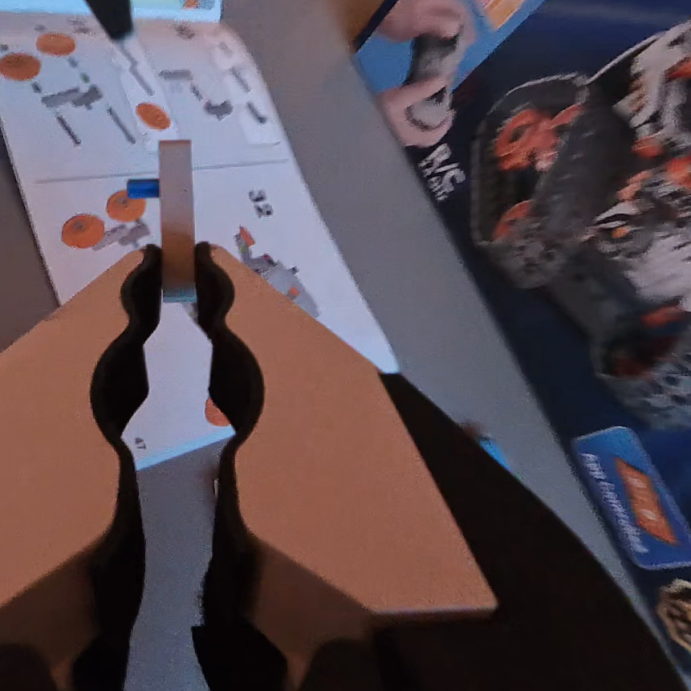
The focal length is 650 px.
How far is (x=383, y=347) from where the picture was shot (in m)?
0.270

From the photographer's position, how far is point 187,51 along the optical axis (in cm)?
26.3

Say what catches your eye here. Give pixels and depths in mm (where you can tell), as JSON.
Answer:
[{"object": "flat light grey plastic beam", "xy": [176, 228], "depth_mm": 142}, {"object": "short blue pin", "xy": [142, 188]}, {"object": "glossy open instruction booklet", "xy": [85, 119], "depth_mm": 218}]

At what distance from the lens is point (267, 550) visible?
7.1 centimetres

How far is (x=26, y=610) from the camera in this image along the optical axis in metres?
0.061

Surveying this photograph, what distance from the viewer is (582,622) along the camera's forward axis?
7.3 cm

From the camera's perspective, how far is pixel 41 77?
21.1 cm

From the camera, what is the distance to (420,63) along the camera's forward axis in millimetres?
319
